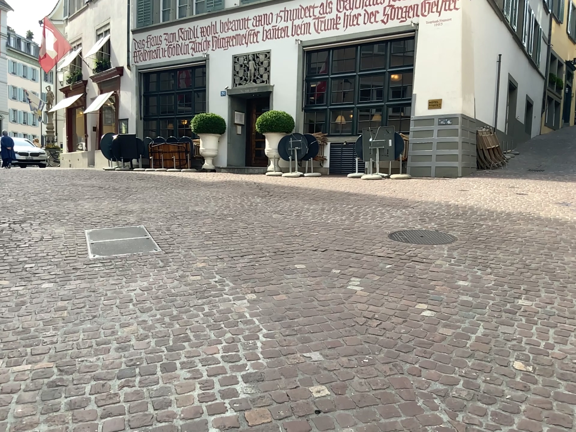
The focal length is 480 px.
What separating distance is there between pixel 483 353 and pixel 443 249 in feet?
7.34

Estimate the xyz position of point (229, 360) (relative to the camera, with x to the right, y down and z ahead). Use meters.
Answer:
(-0.29, 0.78, 2.60)

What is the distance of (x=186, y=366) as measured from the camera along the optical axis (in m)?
2.52

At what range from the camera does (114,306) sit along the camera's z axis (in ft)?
11.0

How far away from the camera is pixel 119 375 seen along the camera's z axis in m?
2.43

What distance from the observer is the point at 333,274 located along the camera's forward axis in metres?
4.08

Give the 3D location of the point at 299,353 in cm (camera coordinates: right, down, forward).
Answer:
(9, 77, 269)

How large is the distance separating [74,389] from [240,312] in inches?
47.2

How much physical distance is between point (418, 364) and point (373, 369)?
0.83 ft

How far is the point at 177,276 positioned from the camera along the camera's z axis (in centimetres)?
402

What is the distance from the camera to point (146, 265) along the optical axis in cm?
436

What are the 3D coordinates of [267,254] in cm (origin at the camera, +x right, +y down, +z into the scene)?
(-15, 38, 477)

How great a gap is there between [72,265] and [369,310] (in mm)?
2711

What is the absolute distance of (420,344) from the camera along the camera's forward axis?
2795mm

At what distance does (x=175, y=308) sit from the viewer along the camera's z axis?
331 cm

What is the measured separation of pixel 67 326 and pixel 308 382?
63.1 inches

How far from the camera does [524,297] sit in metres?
3.48
